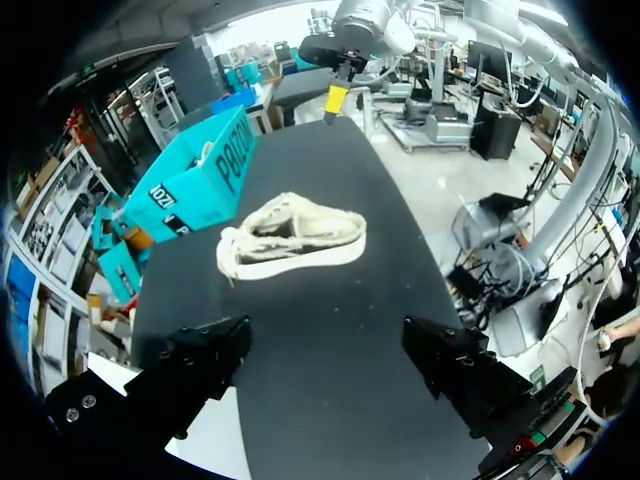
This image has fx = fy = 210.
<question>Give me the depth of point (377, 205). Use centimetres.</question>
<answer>Roughly 40.9 centimetres from the viewpoint.</answer>
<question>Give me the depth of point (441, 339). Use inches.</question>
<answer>I'd say 2.7 inches.</answer>
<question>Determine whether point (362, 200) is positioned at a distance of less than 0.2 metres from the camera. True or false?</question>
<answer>False</answer>
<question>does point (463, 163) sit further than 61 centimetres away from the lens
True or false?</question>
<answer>True</answer>
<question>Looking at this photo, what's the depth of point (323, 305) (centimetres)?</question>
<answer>About 31.4 centimetres from the camera.</answer>
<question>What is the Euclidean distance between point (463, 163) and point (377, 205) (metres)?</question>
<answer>Best guess: 1.740 metres.</answer>
